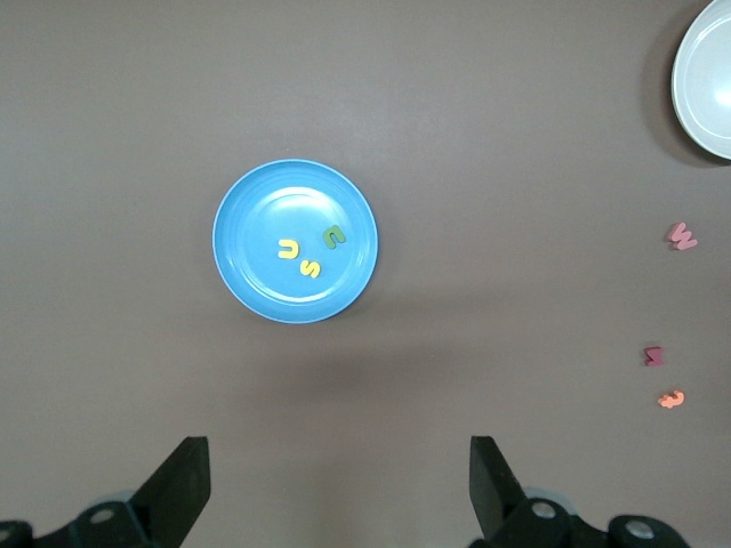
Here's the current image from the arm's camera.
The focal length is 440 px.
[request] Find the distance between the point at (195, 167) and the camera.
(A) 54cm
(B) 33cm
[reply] A
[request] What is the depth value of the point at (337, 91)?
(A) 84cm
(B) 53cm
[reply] B
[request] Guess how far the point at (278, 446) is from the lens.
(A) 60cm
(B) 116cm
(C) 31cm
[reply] A
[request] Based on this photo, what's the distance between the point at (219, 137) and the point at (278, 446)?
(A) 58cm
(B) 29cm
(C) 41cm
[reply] C
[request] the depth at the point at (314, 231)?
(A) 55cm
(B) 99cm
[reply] A
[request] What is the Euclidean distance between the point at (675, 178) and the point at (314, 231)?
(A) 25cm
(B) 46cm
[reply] B
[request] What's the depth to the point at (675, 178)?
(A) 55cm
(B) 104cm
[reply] A
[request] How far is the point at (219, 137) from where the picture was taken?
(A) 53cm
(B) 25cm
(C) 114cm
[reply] A
